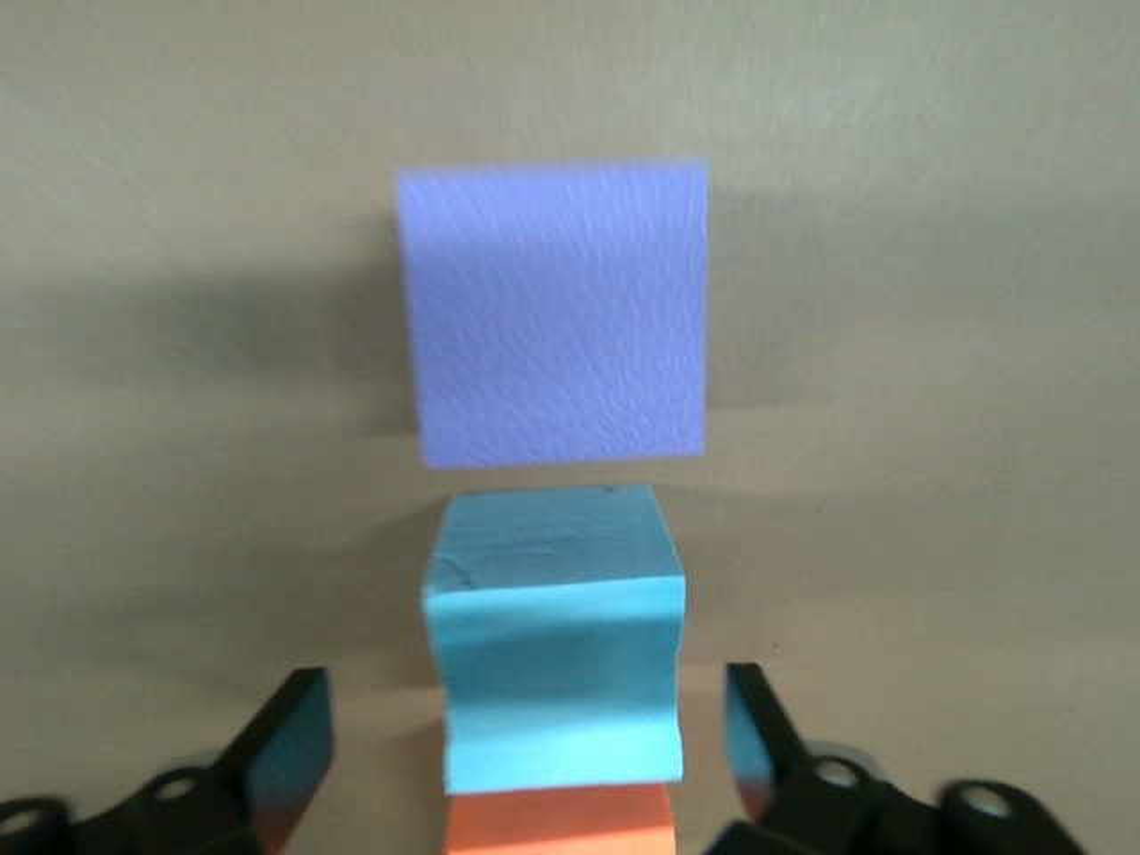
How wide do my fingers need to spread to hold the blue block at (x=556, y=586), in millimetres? My estimate is 53 millimetres.
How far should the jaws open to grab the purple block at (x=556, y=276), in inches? About 2.2 inches, judging by the image.
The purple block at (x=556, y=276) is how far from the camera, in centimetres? The purple block at (x=556, y=276) sits about 12.8 centimetres away.
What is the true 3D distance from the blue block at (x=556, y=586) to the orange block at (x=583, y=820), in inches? ~3.3 inches
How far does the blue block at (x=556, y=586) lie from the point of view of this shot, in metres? Approximately 0.144 metres.
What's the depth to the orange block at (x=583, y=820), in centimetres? About 18.6 centimetres.
